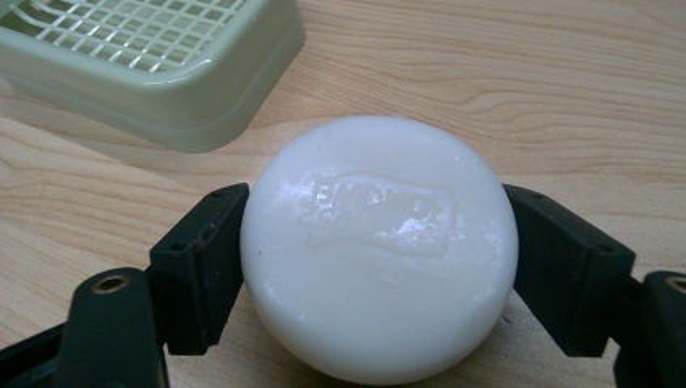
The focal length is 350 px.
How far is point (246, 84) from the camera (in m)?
0.13
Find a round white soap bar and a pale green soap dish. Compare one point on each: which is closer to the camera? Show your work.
Round white soap bar: pixel (379, 230), depth ~ 7.2 cm
Pale green soap dish: pixel (177, 89), depth ~ 11.0 cm
Comparison: 7.2 < 11.0
Answer: round white soap bar
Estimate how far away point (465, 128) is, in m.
0.13
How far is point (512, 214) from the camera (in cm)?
7.7
